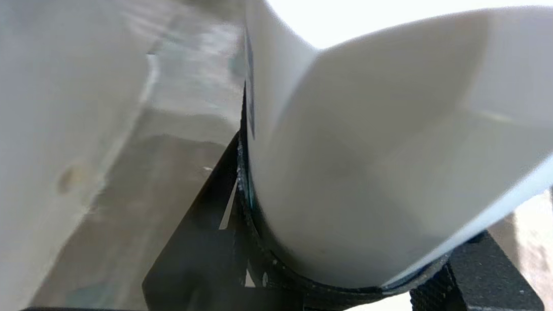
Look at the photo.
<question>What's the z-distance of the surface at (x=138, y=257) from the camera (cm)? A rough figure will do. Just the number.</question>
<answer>19</answer>
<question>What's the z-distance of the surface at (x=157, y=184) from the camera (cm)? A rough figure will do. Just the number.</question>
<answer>22</answer>
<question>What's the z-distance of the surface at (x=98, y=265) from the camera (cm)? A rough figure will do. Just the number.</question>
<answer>19</answer>
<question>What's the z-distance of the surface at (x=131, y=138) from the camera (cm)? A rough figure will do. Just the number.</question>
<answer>22</answer>
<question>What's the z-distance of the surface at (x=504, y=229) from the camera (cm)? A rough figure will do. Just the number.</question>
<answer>27</answer>
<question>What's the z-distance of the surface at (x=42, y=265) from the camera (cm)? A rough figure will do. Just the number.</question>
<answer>18</answer>
